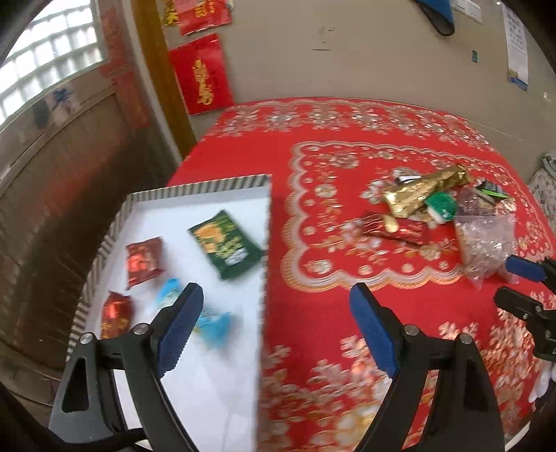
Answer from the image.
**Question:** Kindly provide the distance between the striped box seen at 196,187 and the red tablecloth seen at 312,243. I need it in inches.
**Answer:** I get 6.5in.

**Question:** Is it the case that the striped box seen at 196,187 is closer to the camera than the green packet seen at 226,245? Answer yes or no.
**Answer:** No.

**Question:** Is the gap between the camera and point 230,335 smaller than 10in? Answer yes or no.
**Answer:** Yes.

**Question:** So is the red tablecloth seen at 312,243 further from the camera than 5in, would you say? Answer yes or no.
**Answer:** Yes.

